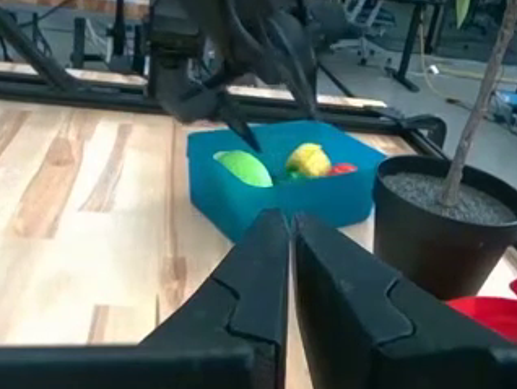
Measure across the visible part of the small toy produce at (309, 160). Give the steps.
Actual size ≈ 4.1 cm
Endpoints: (288, 160), (329, 160)
Size in the image = 329 − 288 = 41 px
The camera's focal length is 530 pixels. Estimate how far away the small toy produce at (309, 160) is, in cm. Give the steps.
Distance = focal length × actual size / size in the image = 530 × 4.1 / 41 = 53.0 cm
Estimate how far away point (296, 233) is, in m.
0.094
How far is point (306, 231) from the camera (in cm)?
9.4
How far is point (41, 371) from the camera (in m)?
0.035
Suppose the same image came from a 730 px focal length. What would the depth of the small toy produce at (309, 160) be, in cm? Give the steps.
Distance = focal length × actual size / size in the image = 730 × 4.1 / 41 = 73.0 cm
